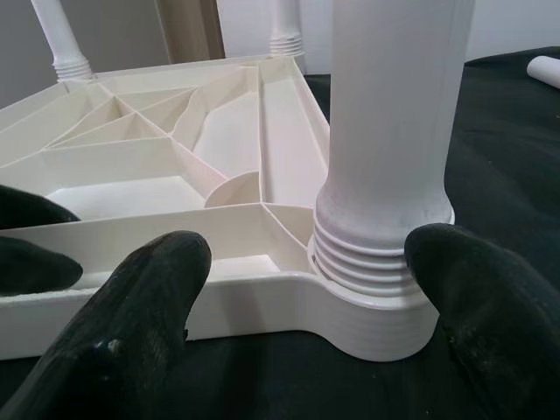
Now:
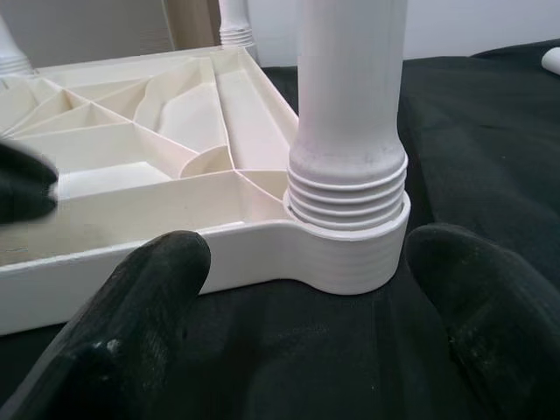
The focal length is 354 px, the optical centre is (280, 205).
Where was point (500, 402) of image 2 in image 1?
on the gripper
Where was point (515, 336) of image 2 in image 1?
on the gripper
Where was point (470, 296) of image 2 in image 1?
on the gripper
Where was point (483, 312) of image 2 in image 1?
on the gripper
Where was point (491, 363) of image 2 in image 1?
on the gripper
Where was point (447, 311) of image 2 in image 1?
on the gripper
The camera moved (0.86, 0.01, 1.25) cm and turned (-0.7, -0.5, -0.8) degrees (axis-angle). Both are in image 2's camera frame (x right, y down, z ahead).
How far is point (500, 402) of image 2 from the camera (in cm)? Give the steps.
In image 1: it moves with the camera, so can't triangulate
Estimated depth ≈ 6.5 cm
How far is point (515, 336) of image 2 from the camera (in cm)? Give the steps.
In image 1: it moves with the camera, so can't triangulate
Estimated depth ≈ 6.3 cm
